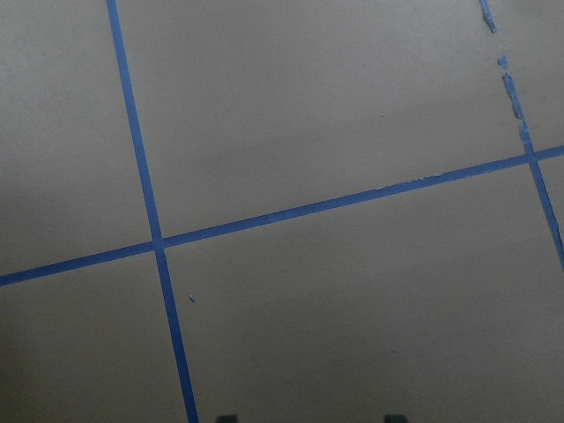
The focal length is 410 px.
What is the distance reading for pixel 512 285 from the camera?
16.28 inches

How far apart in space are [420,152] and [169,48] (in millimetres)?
292

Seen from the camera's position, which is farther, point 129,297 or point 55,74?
point 55,74

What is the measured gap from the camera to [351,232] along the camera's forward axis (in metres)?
0.42

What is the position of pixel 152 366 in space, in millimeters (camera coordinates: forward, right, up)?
(402, -128, -149)

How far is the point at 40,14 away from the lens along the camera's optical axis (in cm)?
44.9

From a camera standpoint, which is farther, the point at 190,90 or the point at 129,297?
the point at 190,90

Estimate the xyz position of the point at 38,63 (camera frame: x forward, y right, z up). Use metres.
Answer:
(0.441, -0.264, 0.162)

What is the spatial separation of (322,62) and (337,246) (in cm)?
19.9

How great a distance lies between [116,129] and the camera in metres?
0.43

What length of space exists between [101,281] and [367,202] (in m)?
0.28

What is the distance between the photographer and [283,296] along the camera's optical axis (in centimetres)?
41.2

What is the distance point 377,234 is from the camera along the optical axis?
420mm

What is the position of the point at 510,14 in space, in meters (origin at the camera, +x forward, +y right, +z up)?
(0.452, 0.253, 0.221)

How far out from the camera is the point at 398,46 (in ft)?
1.46

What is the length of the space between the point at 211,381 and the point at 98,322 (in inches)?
5.01

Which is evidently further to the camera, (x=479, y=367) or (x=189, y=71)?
(x=189, y=71)

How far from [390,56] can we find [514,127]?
151 mm

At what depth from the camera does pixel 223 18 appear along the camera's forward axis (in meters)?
0.45

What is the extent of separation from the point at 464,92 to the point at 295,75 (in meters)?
0.18

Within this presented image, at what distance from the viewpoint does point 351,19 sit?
0.45 metres
